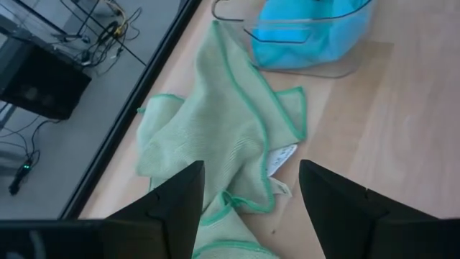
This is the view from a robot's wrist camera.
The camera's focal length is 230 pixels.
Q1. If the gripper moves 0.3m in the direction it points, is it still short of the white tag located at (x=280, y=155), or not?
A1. no

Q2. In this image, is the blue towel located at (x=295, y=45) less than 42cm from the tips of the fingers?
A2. yes

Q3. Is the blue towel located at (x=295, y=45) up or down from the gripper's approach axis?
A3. up

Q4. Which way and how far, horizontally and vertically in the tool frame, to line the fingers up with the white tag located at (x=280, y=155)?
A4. 4.5cm to the right, then 6.1cm down

